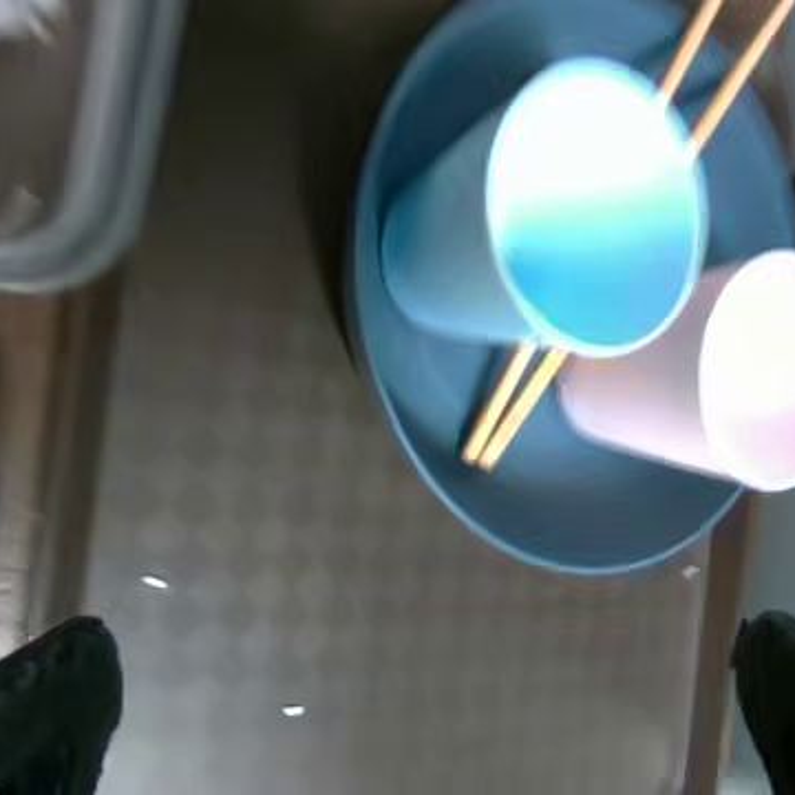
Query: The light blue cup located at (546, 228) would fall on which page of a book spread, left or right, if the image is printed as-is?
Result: right
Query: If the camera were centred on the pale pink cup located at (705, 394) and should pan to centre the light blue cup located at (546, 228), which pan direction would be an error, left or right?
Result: right
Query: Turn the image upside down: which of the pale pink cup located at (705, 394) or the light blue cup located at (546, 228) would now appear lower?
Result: the light blue cup
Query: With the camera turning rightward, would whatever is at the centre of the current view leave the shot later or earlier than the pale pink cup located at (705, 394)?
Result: earlier
